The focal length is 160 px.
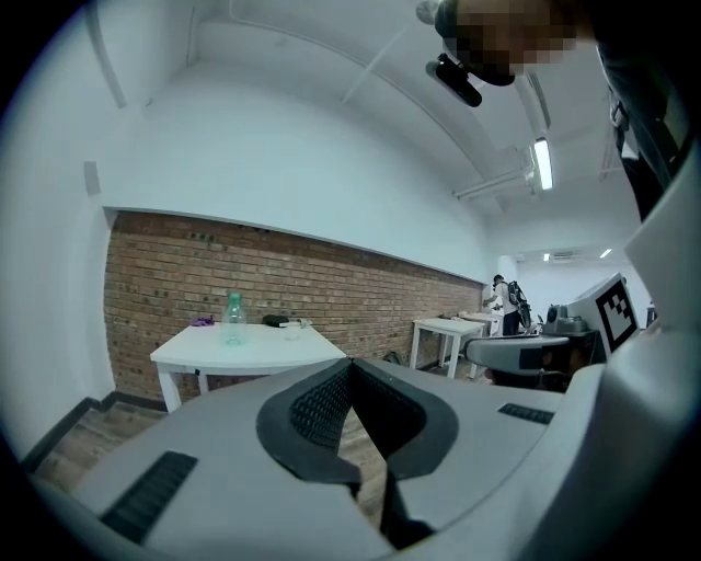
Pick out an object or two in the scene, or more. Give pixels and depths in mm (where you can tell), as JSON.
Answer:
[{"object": "white table", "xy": [246, 344], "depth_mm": 692}, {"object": "small clear cup", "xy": [291, 328]}, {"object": "clear greenish bottle", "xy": [232, 317]}]

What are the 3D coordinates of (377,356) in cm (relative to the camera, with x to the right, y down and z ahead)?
(27.8, 80.3, 160.9)

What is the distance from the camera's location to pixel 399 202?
5.359 feet

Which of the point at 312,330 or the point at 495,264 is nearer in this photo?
the point at 312,330

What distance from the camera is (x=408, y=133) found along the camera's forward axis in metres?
1.71

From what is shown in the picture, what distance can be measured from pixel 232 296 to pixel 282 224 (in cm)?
59.7

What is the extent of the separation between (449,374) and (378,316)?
0.98 meters

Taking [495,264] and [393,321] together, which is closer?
[393,321]

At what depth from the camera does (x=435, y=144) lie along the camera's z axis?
1789mm

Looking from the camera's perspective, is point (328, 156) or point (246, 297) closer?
point (246, 297)

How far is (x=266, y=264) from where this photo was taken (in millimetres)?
1116

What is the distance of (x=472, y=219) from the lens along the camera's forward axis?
9.087ft

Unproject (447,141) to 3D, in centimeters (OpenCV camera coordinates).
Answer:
(133.3, -189.1, 169.9)

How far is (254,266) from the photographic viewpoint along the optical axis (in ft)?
3.52

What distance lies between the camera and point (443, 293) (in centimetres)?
227.2

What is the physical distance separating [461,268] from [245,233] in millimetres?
2854

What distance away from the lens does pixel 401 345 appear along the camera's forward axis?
70.63 inches

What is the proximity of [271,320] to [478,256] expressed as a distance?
3.64m
